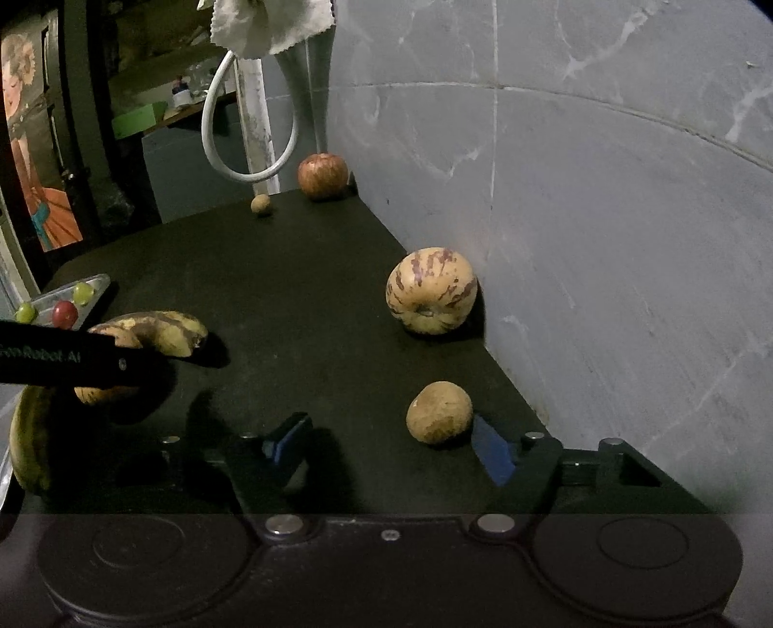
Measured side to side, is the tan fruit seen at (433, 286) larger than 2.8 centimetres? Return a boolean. true
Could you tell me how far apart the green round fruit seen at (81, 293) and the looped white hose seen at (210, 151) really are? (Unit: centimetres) 35.7 centimetres
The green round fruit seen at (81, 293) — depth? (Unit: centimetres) Depth: 28.2 centimetres.
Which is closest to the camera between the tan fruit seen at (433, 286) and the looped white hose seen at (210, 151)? The tan fruit is in front.
